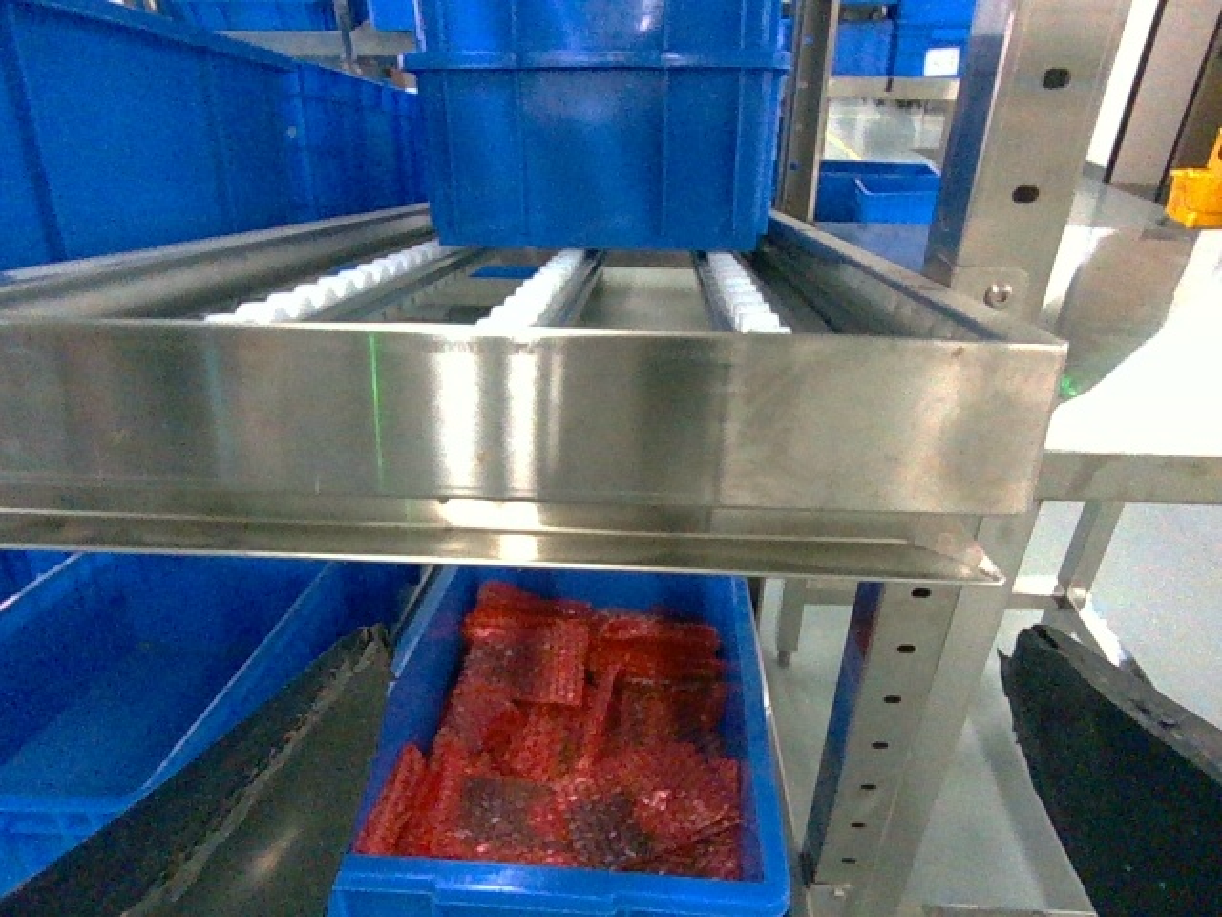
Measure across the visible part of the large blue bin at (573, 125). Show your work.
Real span ≈ 31.6 cm
Edge pixels: (426, 125), (776, 125)
Span in the image = 776 − 426 = 350 px
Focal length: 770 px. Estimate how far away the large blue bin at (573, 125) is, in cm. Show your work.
Distance = focal length × real span / span in the image = 770 × 31.6 / 350 = 69.5 cm
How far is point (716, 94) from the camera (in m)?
0.67
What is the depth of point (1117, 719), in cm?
8.1
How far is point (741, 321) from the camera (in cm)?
44.6
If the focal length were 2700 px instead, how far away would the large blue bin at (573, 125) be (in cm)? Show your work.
Distance = focal length × real span / span in the image = 2700 × 31.6 / 350 = 243.8 cm
